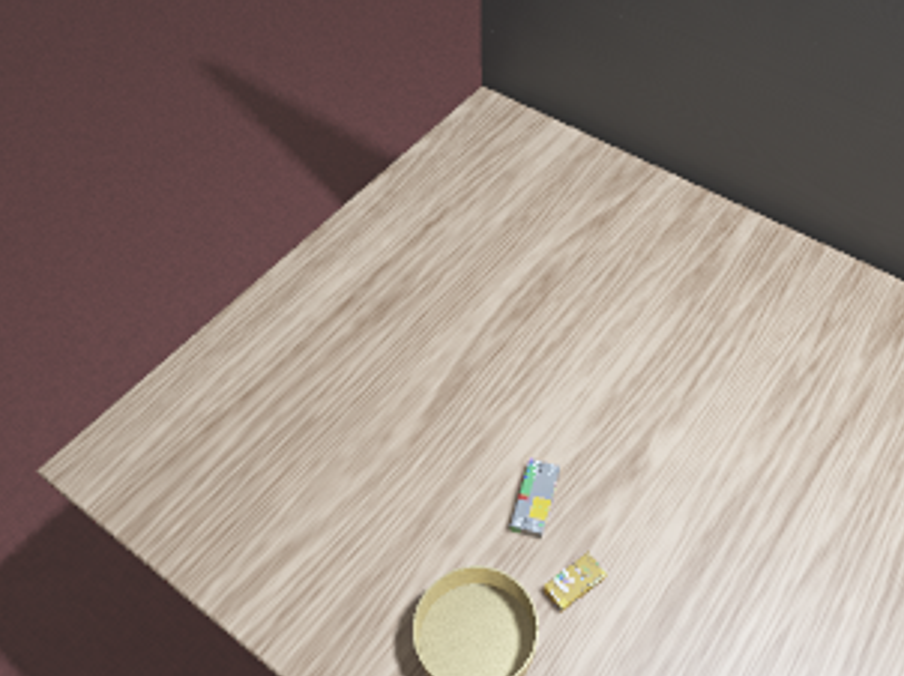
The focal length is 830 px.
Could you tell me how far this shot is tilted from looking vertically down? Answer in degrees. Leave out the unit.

36

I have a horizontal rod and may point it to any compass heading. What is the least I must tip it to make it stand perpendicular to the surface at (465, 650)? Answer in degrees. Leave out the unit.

90

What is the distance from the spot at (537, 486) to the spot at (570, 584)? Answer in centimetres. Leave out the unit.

10

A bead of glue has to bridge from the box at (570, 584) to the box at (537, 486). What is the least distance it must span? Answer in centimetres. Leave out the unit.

4

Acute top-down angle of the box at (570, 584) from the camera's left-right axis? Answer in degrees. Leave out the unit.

35

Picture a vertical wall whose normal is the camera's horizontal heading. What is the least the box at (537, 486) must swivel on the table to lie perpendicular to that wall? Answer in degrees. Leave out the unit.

21

